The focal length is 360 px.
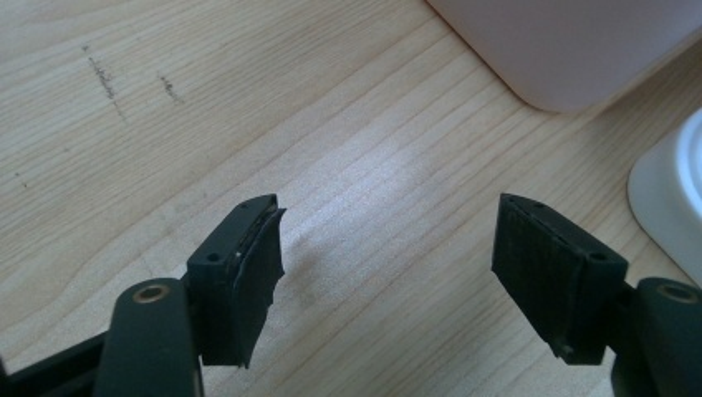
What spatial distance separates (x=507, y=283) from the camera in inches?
3.72

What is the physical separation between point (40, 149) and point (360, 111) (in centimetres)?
12.5

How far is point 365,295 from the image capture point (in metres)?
0.12

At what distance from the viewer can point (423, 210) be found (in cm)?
13.3

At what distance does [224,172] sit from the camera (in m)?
0.14

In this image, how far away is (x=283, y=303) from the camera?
4.89 inches

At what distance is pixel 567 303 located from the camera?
2.81 inches

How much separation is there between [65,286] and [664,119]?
236 millimetres

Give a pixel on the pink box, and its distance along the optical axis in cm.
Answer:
[572,50], 11.6 cm

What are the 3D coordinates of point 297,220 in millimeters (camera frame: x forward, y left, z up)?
(132, 20, -8)

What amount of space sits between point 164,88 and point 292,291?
0.10 m

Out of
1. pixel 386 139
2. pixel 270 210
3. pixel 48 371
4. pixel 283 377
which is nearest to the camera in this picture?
pixel 48 371

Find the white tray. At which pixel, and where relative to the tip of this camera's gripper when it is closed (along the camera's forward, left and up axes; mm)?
(671, 199), offset (-1, -92, 7)

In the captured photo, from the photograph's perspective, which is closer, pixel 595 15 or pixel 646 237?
pixel 595 15

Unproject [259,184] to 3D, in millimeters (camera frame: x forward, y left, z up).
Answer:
(135, 35, 5)

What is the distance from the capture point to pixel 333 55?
15.0 centimetres

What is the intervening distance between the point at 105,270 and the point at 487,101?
0.517 ft

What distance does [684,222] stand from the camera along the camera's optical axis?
112 millimetres

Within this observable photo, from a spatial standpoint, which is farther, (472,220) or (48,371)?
(472,220)
